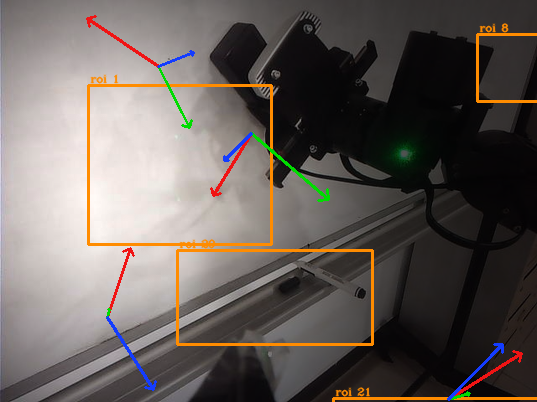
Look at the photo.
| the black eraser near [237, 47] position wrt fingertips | Left 2.9 cm, up 3.3 cm, forward 32.1 cm. |
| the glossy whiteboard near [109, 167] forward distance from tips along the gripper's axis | 25.8 cm. |
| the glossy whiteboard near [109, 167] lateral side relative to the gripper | Left. |
